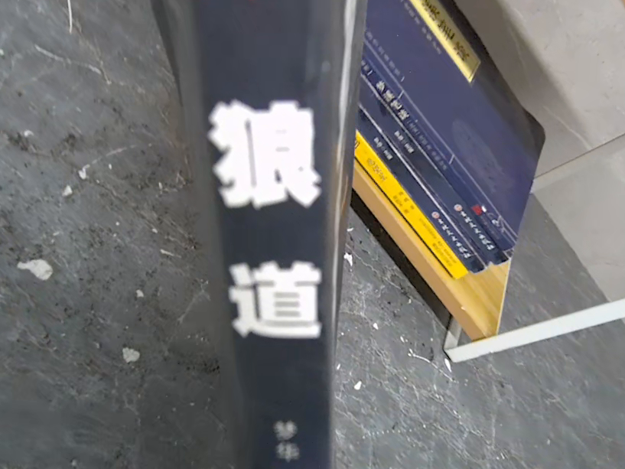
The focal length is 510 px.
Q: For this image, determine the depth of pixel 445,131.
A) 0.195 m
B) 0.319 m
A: B)
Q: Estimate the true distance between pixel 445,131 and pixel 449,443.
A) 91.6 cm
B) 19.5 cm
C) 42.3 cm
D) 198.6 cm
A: B)
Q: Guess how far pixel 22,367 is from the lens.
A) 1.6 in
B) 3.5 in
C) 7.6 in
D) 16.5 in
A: C)
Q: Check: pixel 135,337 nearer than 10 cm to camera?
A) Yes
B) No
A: B)
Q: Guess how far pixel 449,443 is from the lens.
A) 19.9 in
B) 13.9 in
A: B)
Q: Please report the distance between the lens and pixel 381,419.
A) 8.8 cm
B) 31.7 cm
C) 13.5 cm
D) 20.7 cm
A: B)
